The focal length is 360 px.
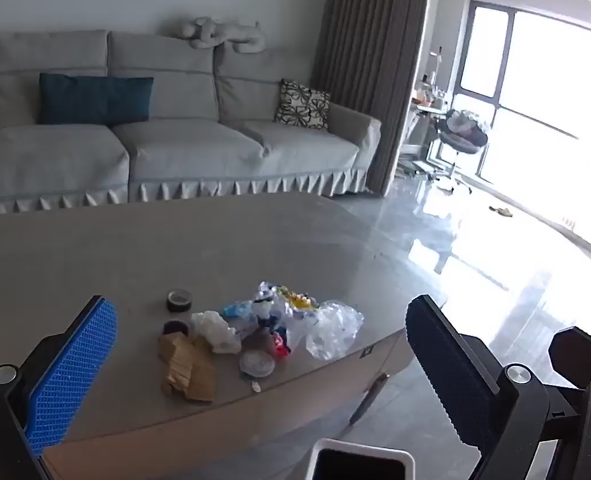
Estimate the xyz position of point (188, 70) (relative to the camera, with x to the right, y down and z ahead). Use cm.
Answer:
(-65.8, -105.8, 199.1)

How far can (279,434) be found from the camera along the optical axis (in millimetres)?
683

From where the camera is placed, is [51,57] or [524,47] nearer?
[51,57]

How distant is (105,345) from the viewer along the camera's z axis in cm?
10.0

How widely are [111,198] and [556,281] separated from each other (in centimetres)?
283.5

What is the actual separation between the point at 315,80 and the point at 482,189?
231.3cm

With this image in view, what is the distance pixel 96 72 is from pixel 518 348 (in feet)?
8.65

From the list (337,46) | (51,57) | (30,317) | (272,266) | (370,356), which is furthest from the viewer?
(337,46)

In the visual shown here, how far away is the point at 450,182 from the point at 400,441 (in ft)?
10.53

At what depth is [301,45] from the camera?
8.739 ft

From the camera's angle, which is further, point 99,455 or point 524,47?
point 524,47

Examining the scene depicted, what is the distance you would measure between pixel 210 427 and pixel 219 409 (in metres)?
0.06

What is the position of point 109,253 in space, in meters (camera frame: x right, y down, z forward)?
(-0.408, 0.037, 0.714)

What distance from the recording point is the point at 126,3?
1.69 metres

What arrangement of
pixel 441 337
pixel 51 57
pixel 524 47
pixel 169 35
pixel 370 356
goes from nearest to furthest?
1. pixel 441 337
2. pixel 370 356
3. pixel 51 57
4. pixel 169 35
5. pixel 524 47

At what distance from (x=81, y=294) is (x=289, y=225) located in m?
0.61

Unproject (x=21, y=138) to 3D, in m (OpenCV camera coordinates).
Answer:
(-1.230, -0.433, 1.208)

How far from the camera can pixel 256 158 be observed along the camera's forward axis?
1841 millimetres

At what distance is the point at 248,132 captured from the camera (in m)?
2.00

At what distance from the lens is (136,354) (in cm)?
51.0

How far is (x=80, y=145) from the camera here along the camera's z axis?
130.4 centimetres

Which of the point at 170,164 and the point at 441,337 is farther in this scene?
the point at 170,164

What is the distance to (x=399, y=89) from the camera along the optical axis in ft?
7.63
